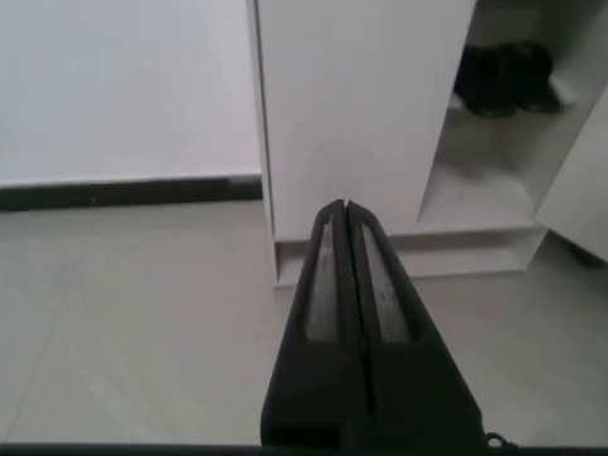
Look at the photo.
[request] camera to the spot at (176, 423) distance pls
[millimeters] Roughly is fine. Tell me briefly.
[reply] 569 millimeters or so.
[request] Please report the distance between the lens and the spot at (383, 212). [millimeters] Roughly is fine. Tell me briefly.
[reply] It's about 594 millimeters away.
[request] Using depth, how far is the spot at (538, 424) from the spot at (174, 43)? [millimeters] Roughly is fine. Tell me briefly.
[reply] It comes to 774 millimeters.
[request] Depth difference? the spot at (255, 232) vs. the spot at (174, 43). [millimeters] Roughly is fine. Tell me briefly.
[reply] The spot at (255, 232) sits 153 millimeters further back.
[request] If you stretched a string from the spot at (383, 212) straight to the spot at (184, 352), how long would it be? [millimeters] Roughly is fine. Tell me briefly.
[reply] Approximately 368 millimeters.
